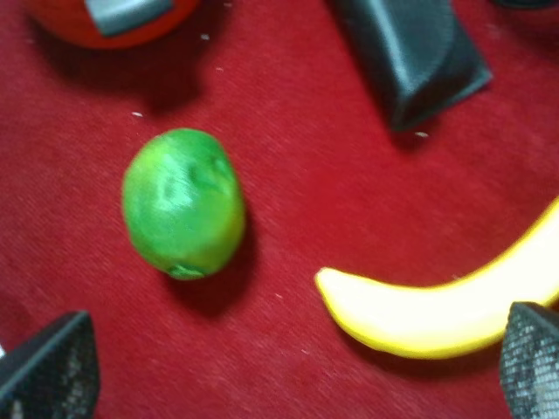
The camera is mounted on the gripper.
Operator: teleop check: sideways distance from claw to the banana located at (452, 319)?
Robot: 3.3 in right.
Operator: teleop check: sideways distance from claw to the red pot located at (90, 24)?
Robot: 4.3 in left.
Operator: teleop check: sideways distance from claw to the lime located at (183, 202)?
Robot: 1.8 in left.
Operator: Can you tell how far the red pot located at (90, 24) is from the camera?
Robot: Roughly 12.6 in.
